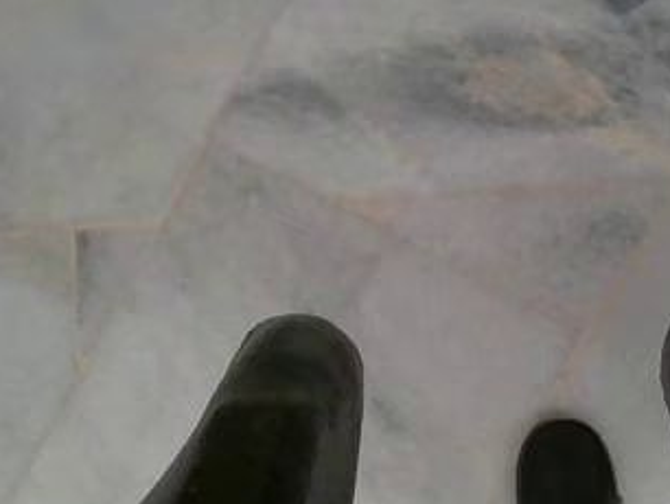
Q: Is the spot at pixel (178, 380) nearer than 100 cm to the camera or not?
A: yes
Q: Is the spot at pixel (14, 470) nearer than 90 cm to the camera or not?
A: yes
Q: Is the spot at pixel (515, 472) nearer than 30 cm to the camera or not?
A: no
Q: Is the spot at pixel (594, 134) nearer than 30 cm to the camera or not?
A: no
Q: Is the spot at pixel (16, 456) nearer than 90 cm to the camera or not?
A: yes
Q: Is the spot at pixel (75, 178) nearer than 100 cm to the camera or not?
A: yes
